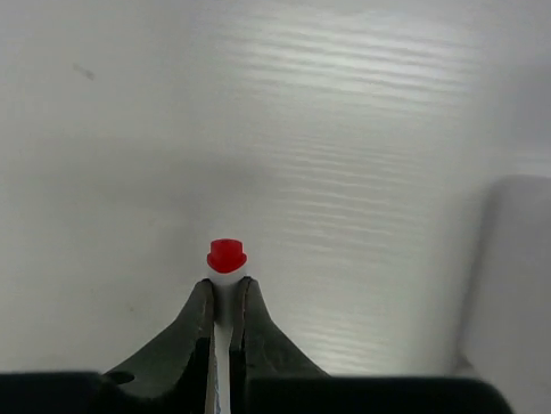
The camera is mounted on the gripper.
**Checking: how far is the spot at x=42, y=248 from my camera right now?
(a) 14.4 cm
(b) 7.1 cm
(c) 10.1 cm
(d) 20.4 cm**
(d)

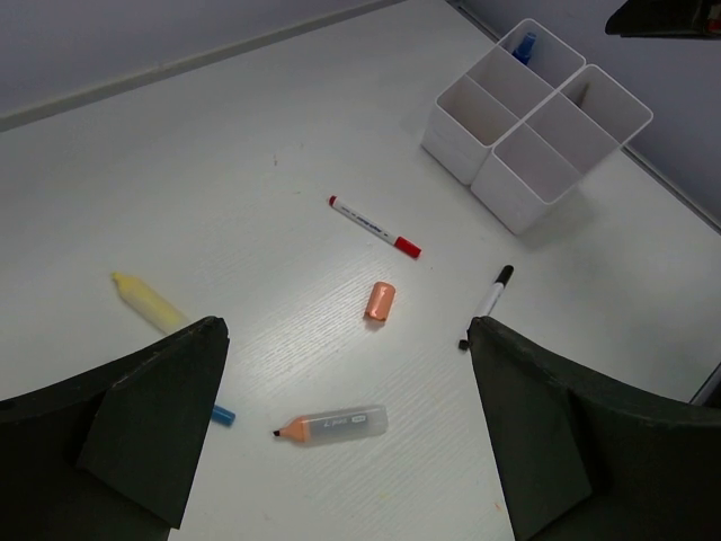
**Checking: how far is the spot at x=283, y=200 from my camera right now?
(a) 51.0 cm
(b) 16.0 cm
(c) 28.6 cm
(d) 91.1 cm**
(a)

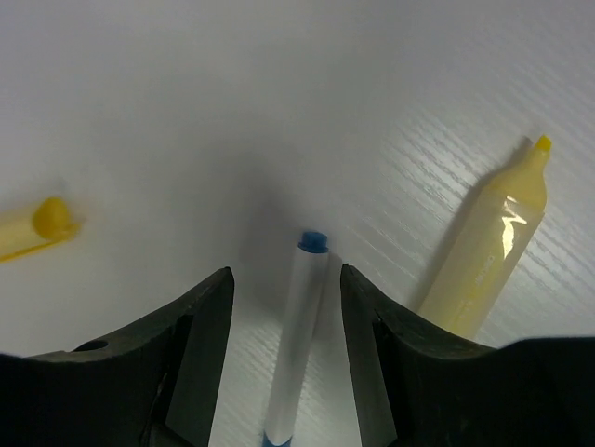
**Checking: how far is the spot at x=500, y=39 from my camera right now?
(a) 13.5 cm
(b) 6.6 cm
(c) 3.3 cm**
(a)

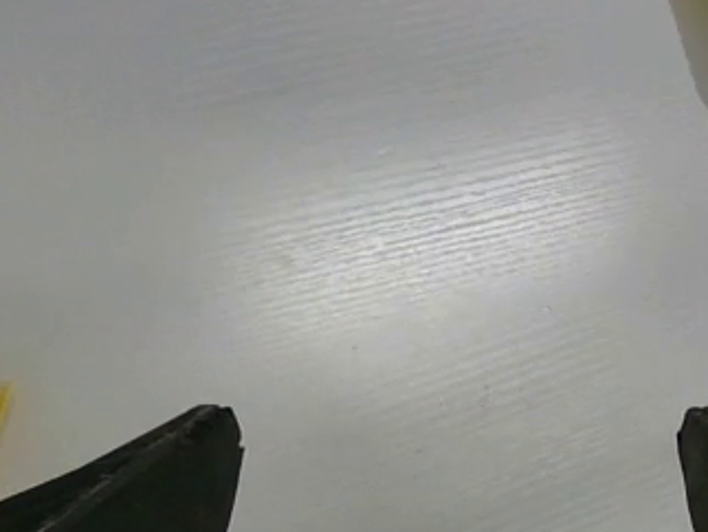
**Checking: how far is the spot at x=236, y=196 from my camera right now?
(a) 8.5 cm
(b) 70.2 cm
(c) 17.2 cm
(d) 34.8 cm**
(d)

